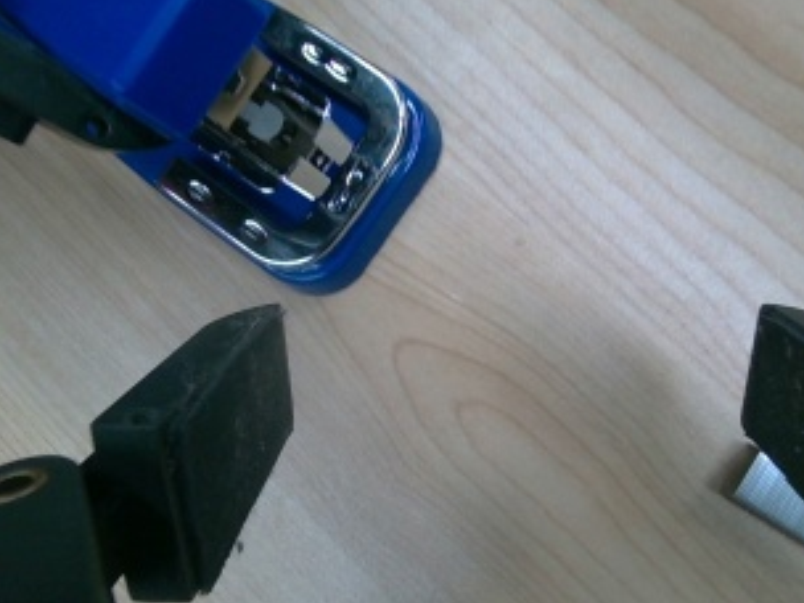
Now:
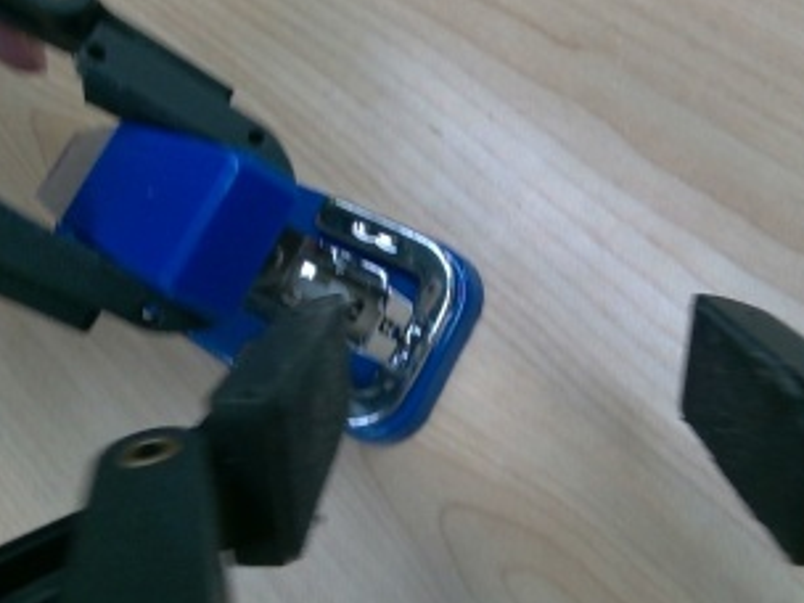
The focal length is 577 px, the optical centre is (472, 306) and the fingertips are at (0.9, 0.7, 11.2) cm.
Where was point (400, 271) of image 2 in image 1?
[348, 102]
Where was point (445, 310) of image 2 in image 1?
[394, 156]
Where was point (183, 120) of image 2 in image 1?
out of view
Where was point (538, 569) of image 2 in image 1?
[493, 404]
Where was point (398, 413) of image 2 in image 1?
[336, 257]
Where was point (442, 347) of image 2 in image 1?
[388, 195]
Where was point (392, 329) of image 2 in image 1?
[328, 165]
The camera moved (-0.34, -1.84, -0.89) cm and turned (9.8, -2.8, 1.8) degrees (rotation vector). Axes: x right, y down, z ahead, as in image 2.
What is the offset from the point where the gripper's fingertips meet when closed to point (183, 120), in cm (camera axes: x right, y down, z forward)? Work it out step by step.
Match in image 1: out of view, so can't triangulate
Estimated depth ≈ 9.8 cm
Right of the camera = (x − centre x) × depth ÷ focal length = (183 − 472) × 9.8 ÷ 577 = -4.9 cm
Down from the camera = (y − centre y) × depth ÷ focal length = (120 − 306) × 9.8 ÷ 577 = -3.2 cm
Offset = (right, down, depth) − fingertips = (-4.9, -3.2, 9.8) − (0.9, 0.7, 11.2) = (-5.8, -3.9, -1.4) cm
Is that point where the fingertips would close? no
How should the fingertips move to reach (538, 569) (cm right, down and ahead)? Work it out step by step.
Match in image 1: (493, 404)
Lens distortion: small
Without the rotation = (493, 404) rotated by (-9.8, 2.8, -1.8) degrees = (528, 509)
Shift in y = 509 − 569 = -60 px
Pixels from centre = 509 − 306 = 203 px
Depth = (focal length × move down − pixels from centre × move ahead) ÷ shift = (577 × (-1.84) − 203 × (-0.89)) ÷ (-60) = (-1061.68 − (-180.67)) ÷ (-60) = -881.01 ÷ (-60) = 14.7 cm
Right of the camera = (x − centre x) × depth ÷ focal length = (538 − 472) × 14.7 ÷ 577 = 1.7 cm
Down from the camera = (y − centre y) × depth ÷ focal length = (569 − 306) × 14.7 ÷ 577 = 6.7 cm
Offset = (right, down, depth) − fingertips = (1.7, 6.7, 14.7) − (0.9, 0.7, 11.2) = (0.8, 6.0, 3.5) cm
Is that point where the fingertips would close? no
